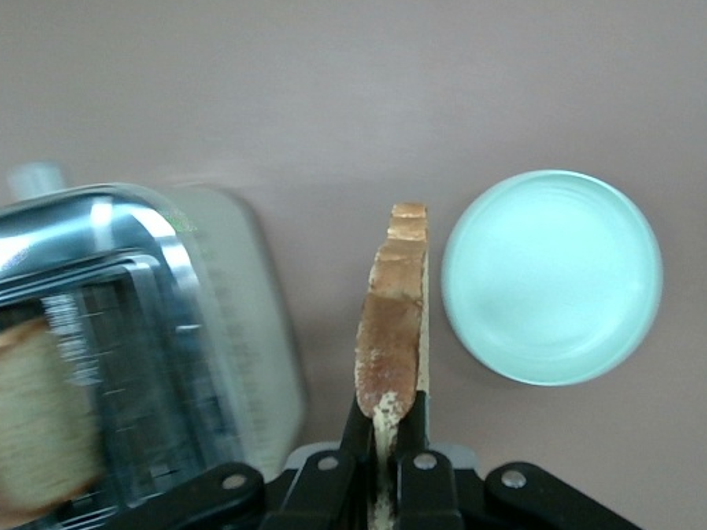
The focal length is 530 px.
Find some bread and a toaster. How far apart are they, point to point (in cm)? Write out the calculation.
Bread: at (39, 430), depth ≈ 29.9 cm
Toaster: at (154, 289), depth ≈ 31.2 cm
Offset in the image plane ≈ 9.9 cm
Depth offset = 31.2 - 29.9 = 1.3 cm
Total distance = √(offset in the image plane² + depth offset²) = √(9.9² + 1.3²) = 10.0 cm
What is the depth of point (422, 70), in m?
0.492
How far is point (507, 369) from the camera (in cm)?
49.3
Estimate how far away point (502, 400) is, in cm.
51.2
